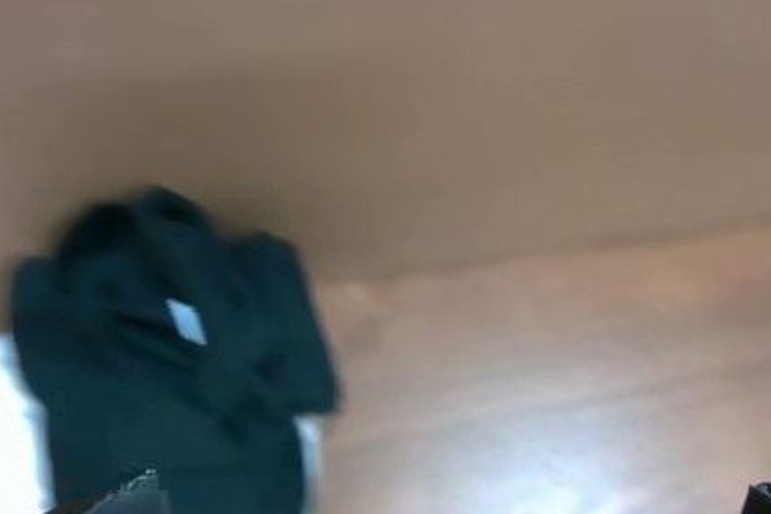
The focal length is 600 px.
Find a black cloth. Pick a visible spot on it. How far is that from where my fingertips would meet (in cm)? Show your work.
Where the fingertips would meet: pixel (450, 504), depth ≈ 9.5 cm
Black cloth: pixel (178, 407), depth ≈ 37.6 cm
Ahead = object depth - fingertip depth = 37.6 - 9.5 = 28.1 cm
Right of the fingertips ≈ -17.4 cm
Down from the fingertips ≈ 3.9 cm
Distance = √(ahead² + right² + down²) = √(28.1² + (-17.4)² + 3.9²) = 33.3 cm
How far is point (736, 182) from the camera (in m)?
0.585
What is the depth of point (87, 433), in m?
0.366
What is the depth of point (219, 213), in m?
0.463
